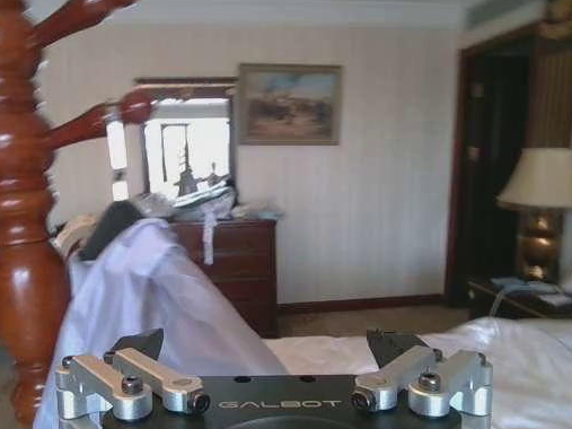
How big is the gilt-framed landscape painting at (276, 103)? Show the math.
Actual size ≈ 82.7 cm
Edge pixels: (236, 103), (339, 105)
Size in the image = √((339 - 236)² + (105 - 103)²) = 103 px
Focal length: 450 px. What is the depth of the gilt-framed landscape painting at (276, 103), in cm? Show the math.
Depth = focal length × actual size / size in the image = 450 × 82.7 / 103 = 361.3 cm
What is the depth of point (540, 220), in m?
2.459
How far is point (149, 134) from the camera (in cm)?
335.4
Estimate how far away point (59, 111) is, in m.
3.300
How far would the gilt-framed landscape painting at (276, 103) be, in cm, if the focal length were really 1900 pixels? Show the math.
Depth = focal length × actual size / size in the image = 1900 × 82.7 / 103 = 1525.5 cm
